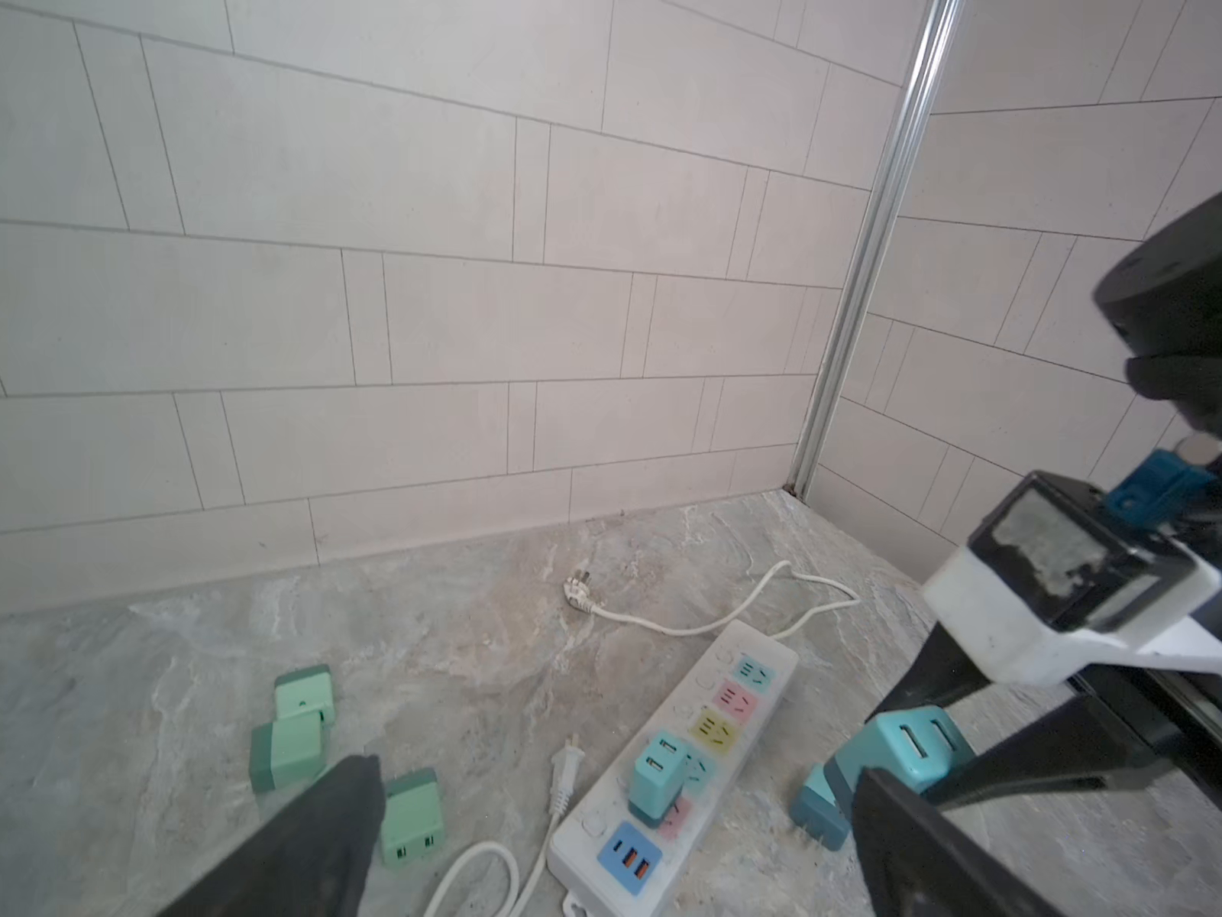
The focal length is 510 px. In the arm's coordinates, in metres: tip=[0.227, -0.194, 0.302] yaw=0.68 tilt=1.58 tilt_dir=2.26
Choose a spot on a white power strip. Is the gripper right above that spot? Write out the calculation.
White power strip: at (716, 711)
Going straight down, the gripper lands: below the image
Gap right in the image ≈ 0.114 m
Gap up in the image ≈ 0.251 m
Image right, in the arm's axes = (cos(yaw), sin(yaw)) = (cos(0.68), sin(0.68)) = (0.778, 0.629)
Image up, in the arm's axes = (-sin(yaw), cos(yaw)) = (-0.629, 0.778)
Move = gap right × image right + gap up × image up = 0.114 × (0.778, 0.629) + 0.251 × (-0.629, 0.778) = (-0.069, 0.267) m
Goal = tip + move = (0.227, -0.194) + (-0.069, 0.267) = (0.158, 0.073) m
Length of the move = √((-0.069)² + 0.267²) = 0.276 m
Lined up (within 0.02 m)? 0.276 ≥ 0.02, so no
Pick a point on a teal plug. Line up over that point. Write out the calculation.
Teal plug: at (661, 769)
Going straight down, the gripper lands: below the image
Gap right in the image ≈ 0.053 m
Gap up in the image ≈ 0.168 m
Image right, in the arm's axes = (cos(yaw), sin(yaw)) = (cos(0.68), sin(0.68)) = (0.778, 0.629)
Image up, in the arm's axes = (-sin(yaw), cos(yaw)) = (-0.629, 0.778)
Move = gap right × image right + gap up × image up = 0.053 × (0.778, 0.629) + 0.168 × (-0.629, 0.778) = (-0.064, 0.164) m
Goal = tip + move = (0.227, -0.194) + (-0.064, 0.164) = (0.163, -0.030) m
Length of the move = √((-0.064)² + 0.164²) = 0.176 m
Lined up before moving (within 0.02 m)? 0.176 ≥ 0.02, so no
